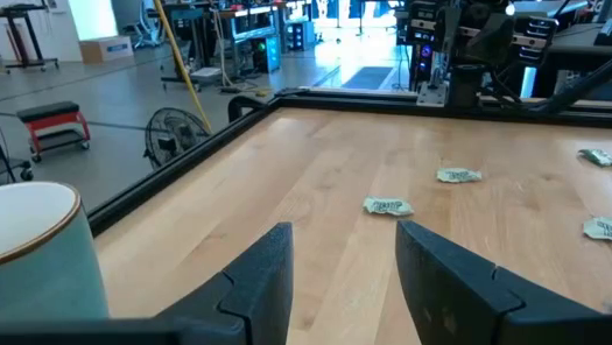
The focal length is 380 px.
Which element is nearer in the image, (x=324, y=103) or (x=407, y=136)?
(x=407, y=136)

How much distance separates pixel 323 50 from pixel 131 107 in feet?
7.914

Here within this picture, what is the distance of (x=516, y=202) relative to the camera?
41.5 centimetres

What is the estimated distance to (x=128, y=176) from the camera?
2425mm

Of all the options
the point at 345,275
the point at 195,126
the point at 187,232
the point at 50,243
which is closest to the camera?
the point at 50,243

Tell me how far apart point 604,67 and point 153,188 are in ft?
2.251

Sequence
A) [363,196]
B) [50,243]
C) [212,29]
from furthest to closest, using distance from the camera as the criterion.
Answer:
[212,29], [363,196], [50,243]

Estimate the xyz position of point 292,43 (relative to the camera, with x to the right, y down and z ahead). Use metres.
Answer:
(-0.176, -1.620, 4.719)

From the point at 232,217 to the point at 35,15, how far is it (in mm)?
5711

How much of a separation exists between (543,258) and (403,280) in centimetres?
29.7

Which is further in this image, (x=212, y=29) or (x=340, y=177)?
(x=212, y=29)

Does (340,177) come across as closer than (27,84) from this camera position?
Yes

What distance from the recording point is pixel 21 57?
4756mm

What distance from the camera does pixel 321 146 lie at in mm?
583

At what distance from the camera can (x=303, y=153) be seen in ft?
1.845

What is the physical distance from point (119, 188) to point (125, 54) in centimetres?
379.7

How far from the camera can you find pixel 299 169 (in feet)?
1.684

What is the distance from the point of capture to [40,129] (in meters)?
2.906

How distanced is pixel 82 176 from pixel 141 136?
71.4cm

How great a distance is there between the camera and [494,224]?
0.377m

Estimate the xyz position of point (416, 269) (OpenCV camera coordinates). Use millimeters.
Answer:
(26, 23, 90)

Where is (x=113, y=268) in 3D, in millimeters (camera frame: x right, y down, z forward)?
(-173, 87, 340)

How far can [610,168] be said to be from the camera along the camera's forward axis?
1.563 ft
